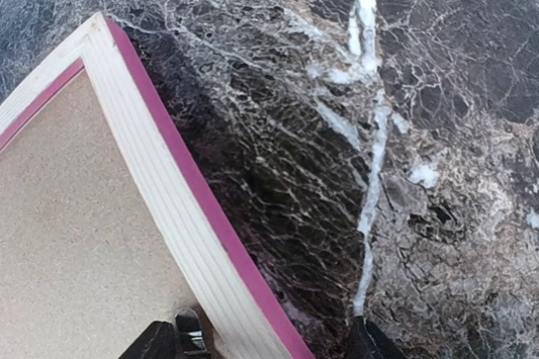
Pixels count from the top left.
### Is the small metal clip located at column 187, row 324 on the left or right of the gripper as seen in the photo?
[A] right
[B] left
[B] left

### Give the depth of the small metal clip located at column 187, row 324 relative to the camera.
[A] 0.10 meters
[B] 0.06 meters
[A] 0.10 meters

